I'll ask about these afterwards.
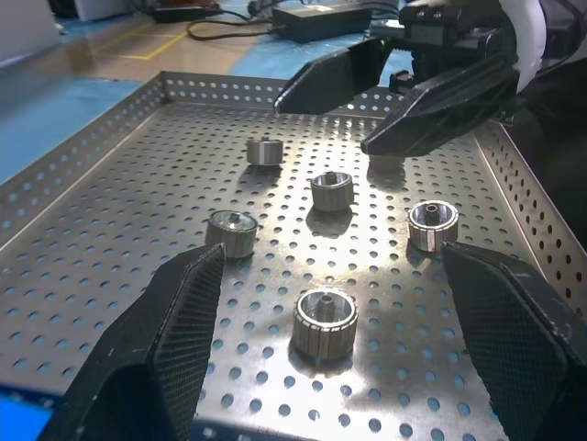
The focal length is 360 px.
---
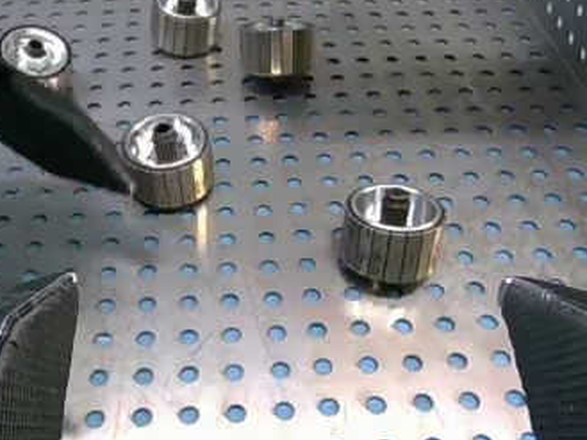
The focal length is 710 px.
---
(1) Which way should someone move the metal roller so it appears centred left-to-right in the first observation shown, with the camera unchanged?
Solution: left
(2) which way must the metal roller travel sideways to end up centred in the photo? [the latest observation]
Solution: left
